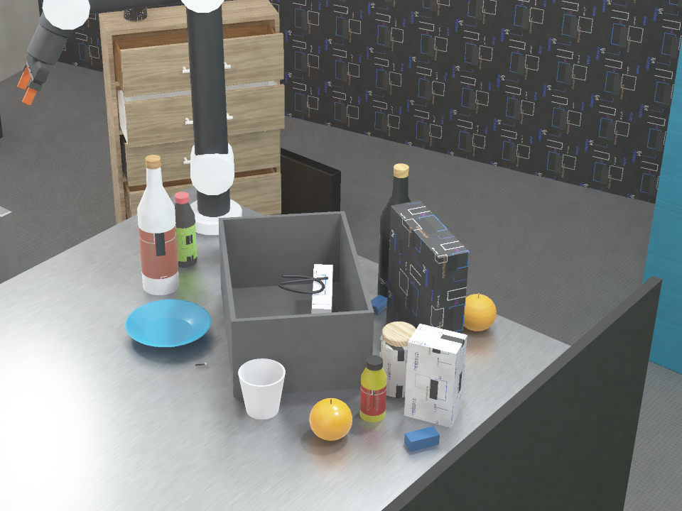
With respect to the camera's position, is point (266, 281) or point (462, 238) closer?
point (266, 281)

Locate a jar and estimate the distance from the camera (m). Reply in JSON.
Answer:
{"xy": [396, 355], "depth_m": 2.397}

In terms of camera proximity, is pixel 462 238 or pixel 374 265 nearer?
pixel 374 265

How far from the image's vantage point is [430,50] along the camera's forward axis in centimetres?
507.3

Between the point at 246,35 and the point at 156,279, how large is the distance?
1668mm

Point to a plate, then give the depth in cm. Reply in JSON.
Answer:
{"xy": [168, 323], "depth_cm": 264.6}

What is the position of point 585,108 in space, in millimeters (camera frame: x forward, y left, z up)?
(4883, -907, 545)

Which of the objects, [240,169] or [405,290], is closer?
[405,290]

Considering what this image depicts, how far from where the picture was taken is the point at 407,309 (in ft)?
8.24

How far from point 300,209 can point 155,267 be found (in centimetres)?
196.6

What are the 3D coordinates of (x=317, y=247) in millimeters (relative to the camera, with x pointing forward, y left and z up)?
(2739, 48, 17)

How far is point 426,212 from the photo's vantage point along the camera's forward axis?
246.8 centimetres

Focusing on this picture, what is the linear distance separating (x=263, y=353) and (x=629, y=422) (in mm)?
732

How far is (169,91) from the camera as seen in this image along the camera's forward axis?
4.05m

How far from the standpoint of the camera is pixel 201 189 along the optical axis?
289.9cm

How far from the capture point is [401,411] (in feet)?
7.94

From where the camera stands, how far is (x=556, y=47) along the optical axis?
15.818 feet

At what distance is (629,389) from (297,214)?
75.1cm

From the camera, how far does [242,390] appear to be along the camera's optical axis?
7.792 ft
